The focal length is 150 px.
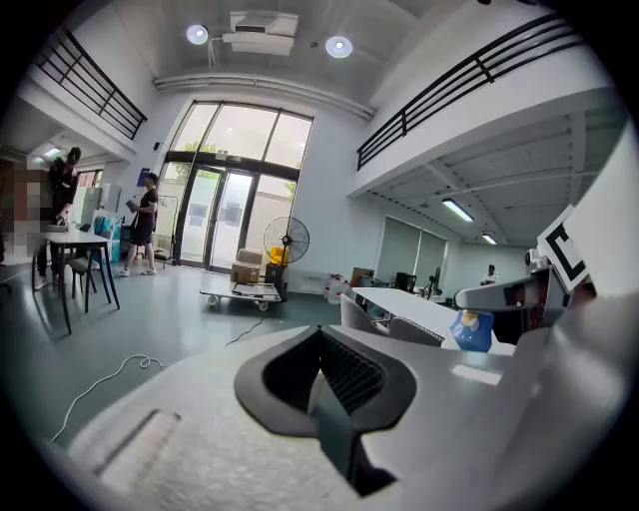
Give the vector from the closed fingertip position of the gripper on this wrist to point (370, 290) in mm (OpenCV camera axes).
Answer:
(436, 285, 1111)

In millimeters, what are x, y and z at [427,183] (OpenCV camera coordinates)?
(2102, -1317, 2389)

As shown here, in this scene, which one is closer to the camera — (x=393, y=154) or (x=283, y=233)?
(x=393, y=154)

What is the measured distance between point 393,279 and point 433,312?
3669mm

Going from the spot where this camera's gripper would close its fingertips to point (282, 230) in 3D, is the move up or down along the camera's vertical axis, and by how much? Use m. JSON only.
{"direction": "up", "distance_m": 0.442}

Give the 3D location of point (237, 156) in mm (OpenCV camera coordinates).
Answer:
(-1942, -2271, 2986)

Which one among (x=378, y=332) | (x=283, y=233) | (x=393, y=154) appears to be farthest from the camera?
(x=283, y=233)

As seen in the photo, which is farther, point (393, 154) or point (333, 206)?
point (333, 206)

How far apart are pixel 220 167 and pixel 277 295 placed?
3.245 meters

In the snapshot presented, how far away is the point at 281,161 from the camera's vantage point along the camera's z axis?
10.902 ft

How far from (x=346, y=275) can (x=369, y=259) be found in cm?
77.3

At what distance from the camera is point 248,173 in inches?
123.08

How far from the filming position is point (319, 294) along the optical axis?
10.807 ft

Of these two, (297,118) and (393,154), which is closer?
(393,154)

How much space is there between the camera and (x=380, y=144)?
2.576m

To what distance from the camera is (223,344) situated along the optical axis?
1107 millimetres

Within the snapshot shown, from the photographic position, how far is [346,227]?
3552mm

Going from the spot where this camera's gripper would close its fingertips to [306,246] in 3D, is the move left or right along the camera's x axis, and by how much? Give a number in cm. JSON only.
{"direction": "left", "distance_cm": 22.8}

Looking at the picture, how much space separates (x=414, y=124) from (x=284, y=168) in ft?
9.337

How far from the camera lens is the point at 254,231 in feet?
10.697

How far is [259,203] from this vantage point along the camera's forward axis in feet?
10.709

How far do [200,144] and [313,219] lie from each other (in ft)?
11.259

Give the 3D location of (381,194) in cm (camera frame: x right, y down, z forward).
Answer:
(163.4, -148.4, 360.0)

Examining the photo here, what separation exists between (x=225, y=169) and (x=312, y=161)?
207.8 cm

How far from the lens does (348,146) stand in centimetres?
345.6

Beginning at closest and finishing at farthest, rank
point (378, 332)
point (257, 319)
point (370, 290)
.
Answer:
point (378, 332) < point (370, 290) < point (257, 319)

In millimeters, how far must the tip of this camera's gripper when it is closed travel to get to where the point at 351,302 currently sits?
725
